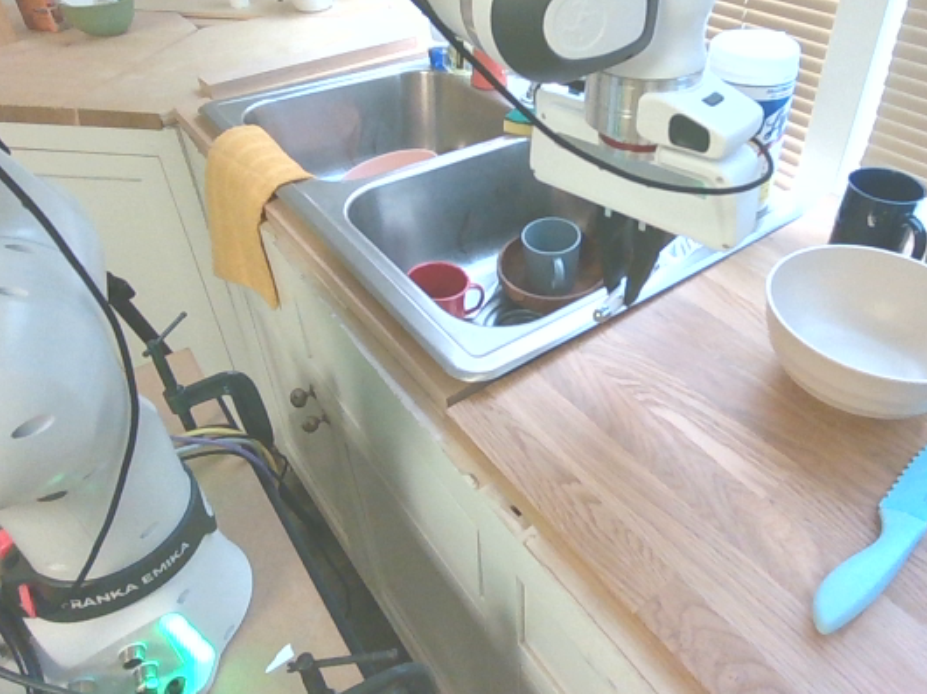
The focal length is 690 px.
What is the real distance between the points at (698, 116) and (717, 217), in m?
0.077
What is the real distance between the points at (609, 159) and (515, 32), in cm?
17.0
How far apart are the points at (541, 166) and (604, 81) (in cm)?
12.8
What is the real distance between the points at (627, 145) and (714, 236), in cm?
9.2
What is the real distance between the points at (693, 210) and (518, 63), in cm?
17.7
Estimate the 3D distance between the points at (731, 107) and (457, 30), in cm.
19.2
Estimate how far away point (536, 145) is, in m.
0.583
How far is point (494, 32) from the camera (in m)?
0.398
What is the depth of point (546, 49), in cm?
39.8
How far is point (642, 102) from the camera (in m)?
0.467
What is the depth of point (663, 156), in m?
0.489
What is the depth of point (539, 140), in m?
0.578
